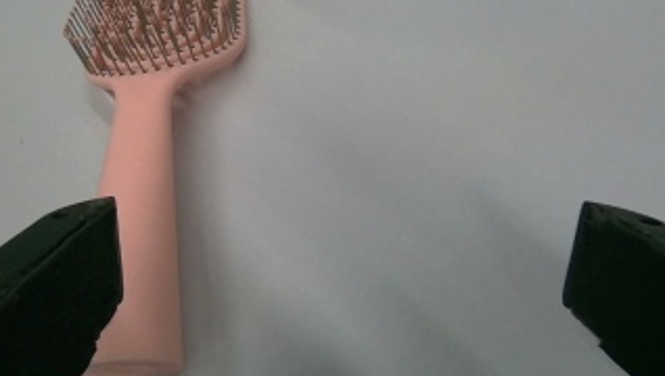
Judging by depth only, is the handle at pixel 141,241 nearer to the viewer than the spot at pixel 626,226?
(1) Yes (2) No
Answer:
2
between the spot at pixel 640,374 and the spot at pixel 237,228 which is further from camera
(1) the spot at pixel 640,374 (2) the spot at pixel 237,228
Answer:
2
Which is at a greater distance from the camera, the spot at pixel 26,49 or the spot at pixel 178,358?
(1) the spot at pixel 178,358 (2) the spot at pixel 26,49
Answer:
2
